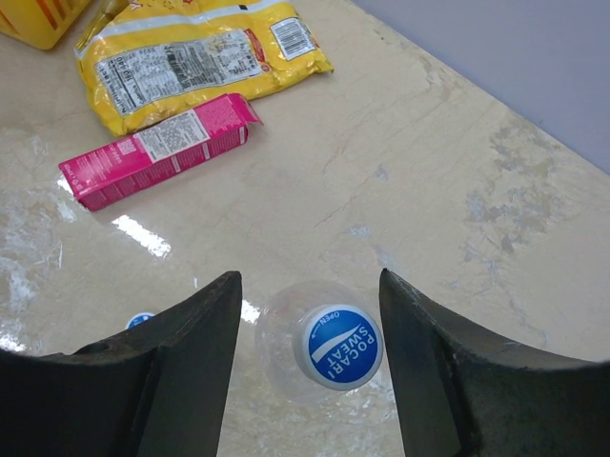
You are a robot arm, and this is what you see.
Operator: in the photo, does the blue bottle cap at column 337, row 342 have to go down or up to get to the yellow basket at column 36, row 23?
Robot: up
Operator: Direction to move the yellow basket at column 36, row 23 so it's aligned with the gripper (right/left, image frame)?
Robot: right
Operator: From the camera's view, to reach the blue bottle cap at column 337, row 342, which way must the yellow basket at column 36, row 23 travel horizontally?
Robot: right
